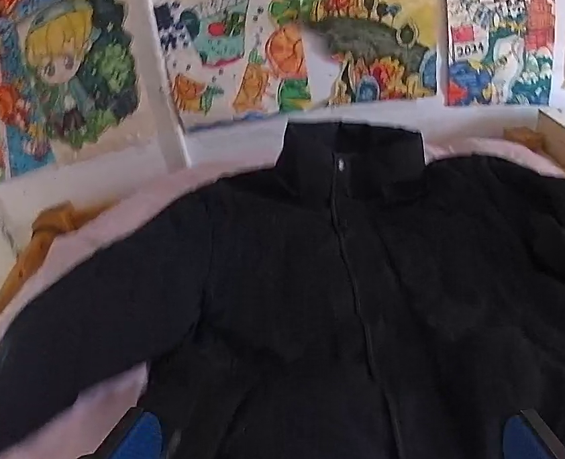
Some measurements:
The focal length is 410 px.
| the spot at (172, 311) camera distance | 484 mm |
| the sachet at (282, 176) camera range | can't see any sachet |
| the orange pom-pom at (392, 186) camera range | not in view |
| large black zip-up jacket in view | yes |
